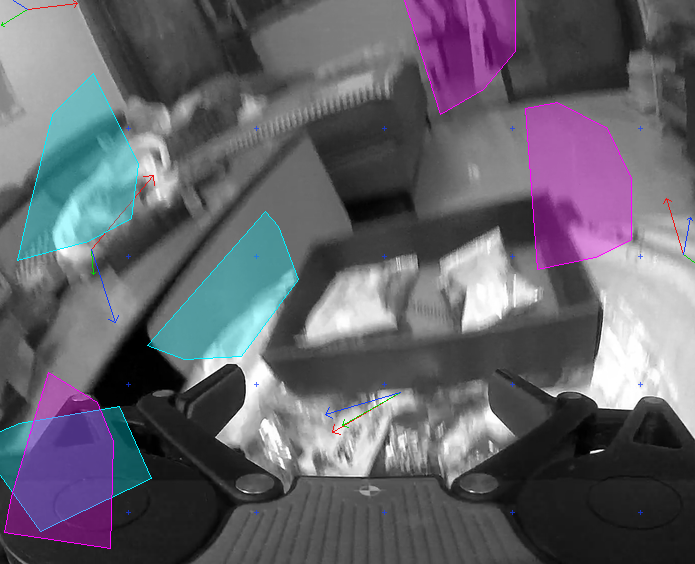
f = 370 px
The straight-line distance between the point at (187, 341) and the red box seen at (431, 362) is 12.6 inches.
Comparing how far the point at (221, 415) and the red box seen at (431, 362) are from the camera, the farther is the red box seen at (431, 362).
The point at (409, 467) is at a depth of 10.4 inches.
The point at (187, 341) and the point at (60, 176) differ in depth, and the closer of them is the point at (187, 341).
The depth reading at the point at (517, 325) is 9.7 inches.
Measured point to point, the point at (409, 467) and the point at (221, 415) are 8.0 inches apart.
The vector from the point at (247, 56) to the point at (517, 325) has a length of 136.1 inches.
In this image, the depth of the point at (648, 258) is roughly 12.1 inches.
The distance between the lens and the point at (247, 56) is 112.4 inches.
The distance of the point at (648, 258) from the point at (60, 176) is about 80.2 inches.
